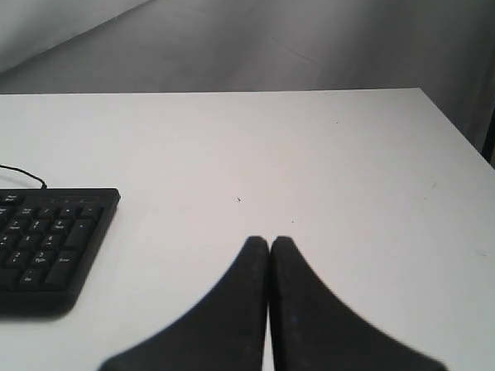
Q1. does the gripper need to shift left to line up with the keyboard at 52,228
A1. yep

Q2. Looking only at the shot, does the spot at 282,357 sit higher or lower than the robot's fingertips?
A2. lower

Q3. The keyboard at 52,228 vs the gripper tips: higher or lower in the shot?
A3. higher

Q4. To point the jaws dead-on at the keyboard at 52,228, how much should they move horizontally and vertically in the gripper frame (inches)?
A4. left: 7.2 in, down: 3.8 in

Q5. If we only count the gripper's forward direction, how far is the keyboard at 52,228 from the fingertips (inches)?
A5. 8.7 in

